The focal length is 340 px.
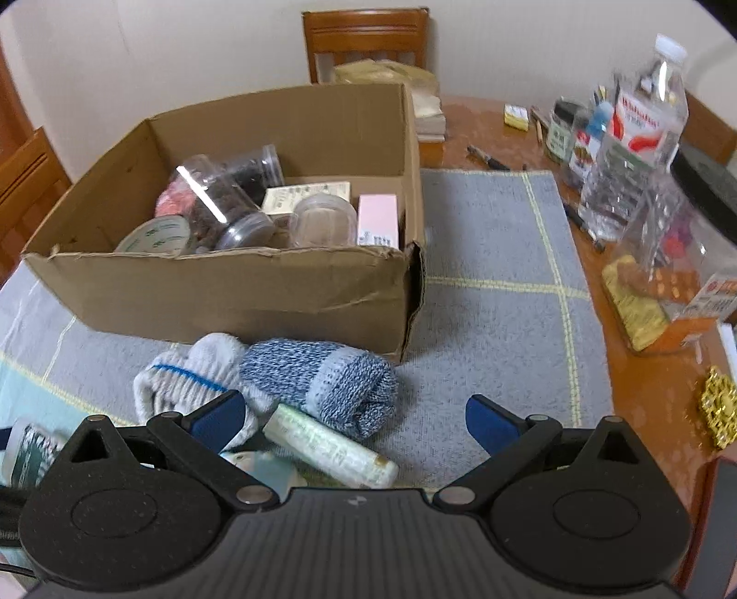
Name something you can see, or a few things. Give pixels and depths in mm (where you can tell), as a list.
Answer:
- blue-grey sock roll (330, 382): 150 mm
- green tissue pack (330, 448): 136 mm
- cardboard box (230, 296): 151 mm
- white sock roll (183, 378): 145 mm
- water bottle (644, 120)

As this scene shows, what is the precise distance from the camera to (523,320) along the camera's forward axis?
0.215m

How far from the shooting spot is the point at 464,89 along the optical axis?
0.873 meters

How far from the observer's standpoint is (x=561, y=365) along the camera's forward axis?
192 mm

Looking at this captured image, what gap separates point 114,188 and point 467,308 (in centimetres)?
32.4

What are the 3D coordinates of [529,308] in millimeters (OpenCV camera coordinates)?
(121, -5, 220)

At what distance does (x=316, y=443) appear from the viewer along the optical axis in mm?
138

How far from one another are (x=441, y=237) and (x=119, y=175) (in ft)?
0.993

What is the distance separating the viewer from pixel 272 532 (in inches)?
1.79

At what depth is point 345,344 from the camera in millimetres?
182

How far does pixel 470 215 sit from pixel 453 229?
2.7cm

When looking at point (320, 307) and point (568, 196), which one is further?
point (568, 196)

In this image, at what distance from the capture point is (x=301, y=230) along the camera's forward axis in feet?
0.747

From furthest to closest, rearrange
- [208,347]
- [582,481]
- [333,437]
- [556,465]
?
[208,347] > [333,437] > [556,465] > [582,481]

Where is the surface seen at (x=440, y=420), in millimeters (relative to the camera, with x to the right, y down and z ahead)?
(47, 59, 182)

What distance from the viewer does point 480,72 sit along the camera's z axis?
0.813 m

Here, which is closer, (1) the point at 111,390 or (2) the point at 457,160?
(1) the point at 111,390

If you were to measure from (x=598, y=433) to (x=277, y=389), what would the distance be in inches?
5.28
